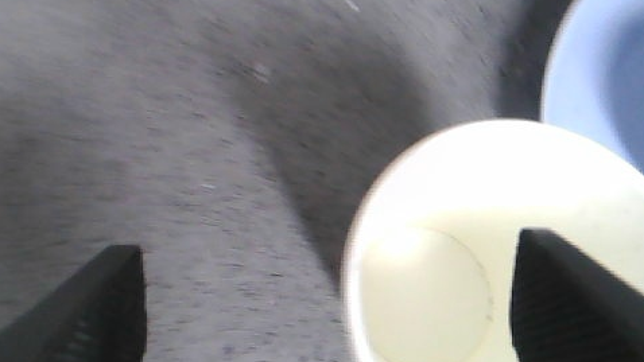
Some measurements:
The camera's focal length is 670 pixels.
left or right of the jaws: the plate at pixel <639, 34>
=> Right, that's it.
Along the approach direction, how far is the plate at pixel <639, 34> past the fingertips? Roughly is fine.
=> Around 20 cm forward.
